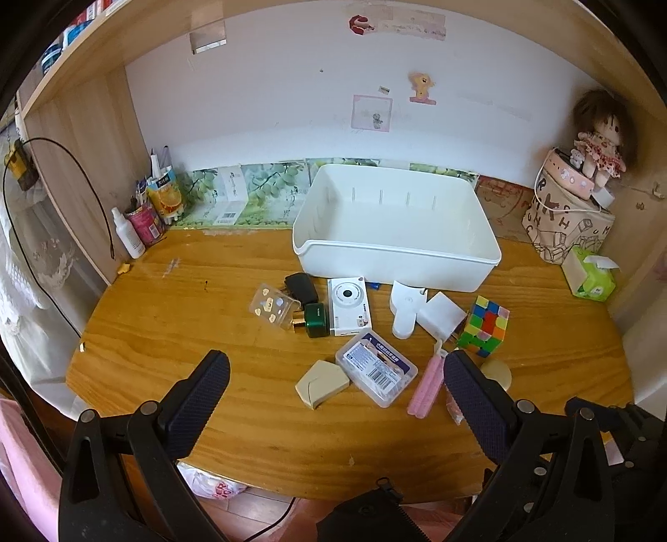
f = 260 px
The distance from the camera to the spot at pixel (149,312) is 37.4 centimeters.
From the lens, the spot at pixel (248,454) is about 24.0 centimeters away.
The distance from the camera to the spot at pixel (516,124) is 34.6 centimeters.
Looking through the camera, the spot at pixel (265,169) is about 51.3 centimeters away.
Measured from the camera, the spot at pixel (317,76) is 35.5 centimeters away.
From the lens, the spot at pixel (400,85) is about 35.0 centimeters away.
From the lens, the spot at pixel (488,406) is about 6.7 centimeters away.
